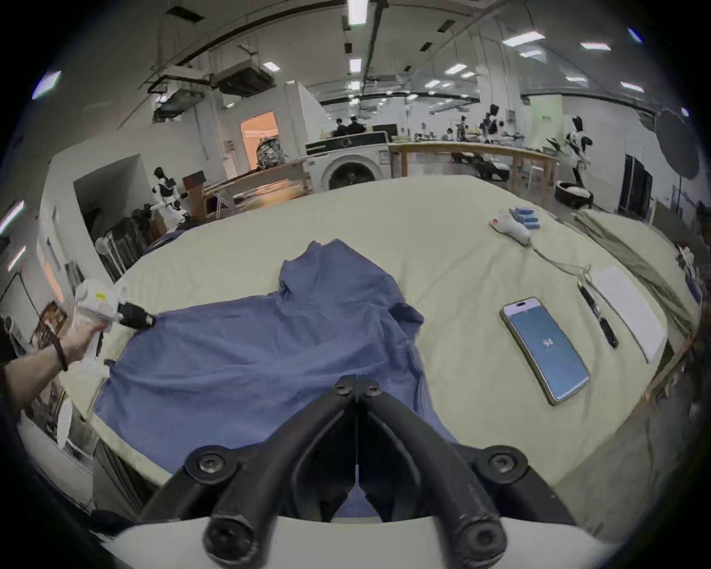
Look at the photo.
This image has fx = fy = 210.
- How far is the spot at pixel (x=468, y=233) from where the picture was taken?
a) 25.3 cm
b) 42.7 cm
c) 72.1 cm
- b
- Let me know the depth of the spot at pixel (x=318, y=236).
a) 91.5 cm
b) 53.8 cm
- b
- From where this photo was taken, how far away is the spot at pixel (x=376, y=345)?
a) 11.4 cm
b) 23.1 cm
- b
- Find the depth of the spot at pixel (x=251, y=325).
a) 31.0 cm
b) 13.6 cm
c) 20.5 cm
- a
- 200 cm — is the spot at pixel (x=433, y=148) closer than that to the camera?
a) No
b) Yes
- b
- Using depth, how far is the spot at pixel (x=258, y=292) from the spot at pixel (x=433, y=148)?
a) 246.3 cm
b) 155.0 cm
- b
